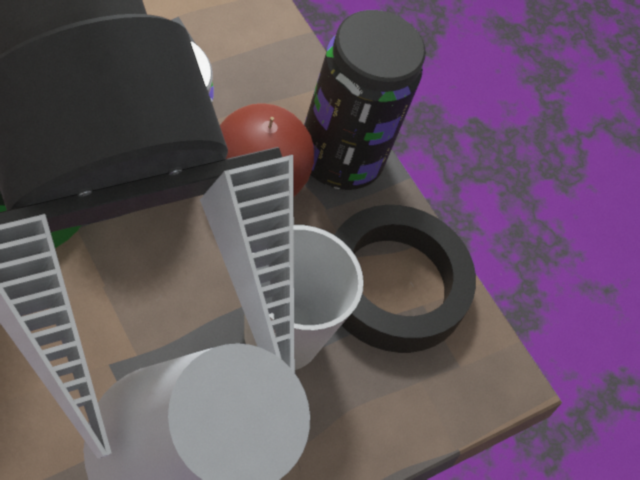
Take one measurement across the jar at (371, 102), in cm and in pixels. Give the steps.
Physical span ~ 6.6 cm
Edges: (316, 85), (405, 114)
Span in pixels = sqrt((405 - 316)**2 + (114 - 85)**2) = 94 px
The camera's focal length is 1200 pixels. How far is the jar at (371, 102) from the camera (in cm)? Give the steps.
Distance = focal length * physical span / span in pixels = 1200 * 6.6 / 94 = 84.3 cm
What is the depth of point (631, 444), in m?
1.675
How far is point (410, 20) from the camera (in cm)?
201.4
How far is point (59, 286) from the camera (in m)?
0.408
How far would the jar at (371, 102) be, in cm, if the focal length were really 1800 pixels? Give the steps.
Distance = focal length * physical span / span in pixels = 1800 * 6.6 / 94 = 126.4 cm
